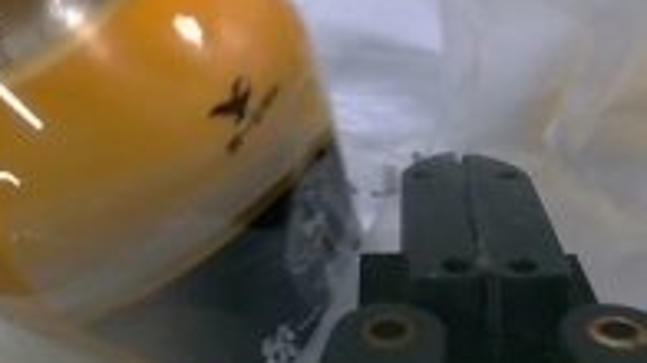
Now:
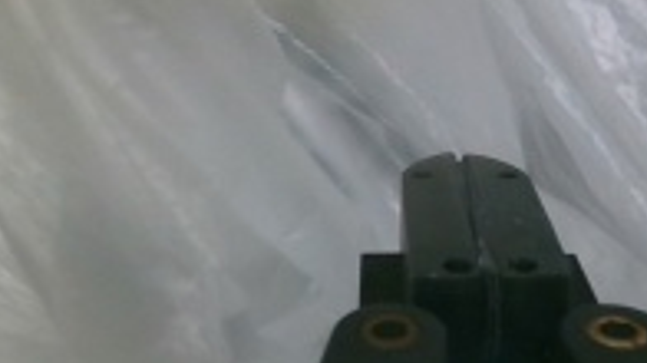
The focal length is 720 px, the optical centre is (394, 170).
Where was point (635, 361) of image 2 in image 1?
on the gripper
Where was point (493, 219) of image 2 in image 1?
on the gripper
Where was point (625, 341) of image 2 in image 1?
on the gripper
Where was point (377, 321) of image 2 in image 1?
on the gripper
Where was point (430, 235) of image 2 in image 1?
on the gripper
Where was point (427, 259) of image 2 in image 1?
on the gripper
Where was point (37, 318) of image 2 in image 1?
out of view
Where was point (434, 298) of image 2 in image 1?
on the gripper
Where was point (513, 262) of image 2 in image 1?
on the gripper
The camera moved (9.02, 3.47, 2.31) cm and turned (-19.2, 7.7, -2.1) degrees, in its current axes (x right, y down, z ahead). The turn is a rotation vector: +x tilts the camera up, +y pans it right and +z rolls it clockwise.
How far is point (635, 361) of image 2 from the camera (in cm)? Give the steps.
Match in image 1: it moves with the camera, so can't triangulate
Estimated depth ≈ 6.6 cm
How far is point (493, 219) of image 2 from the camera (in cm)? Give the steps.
Match in image 1: it moves with the camera, so can't triangulate
Estimated depth ≈ 8.9 cm
